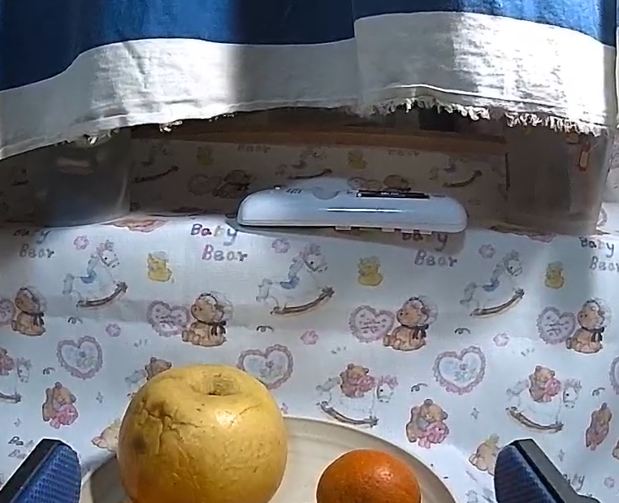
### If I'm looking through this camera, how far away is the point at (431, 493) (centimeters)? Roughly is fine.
Approx. 24 cm.

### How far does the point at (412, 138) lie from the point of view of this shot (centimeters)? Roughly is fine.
Approx. 44 cm.

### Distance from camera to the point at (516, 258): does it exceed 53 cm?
No.

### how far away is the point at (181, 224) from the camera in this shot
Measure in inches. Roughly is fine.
Approx. 12 in.

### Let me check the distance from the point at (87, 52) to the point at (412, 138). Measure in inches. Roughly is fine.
Approx. 12 in.

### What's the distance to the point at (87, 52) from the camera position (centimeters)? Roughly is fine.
Approx. 23 cm.

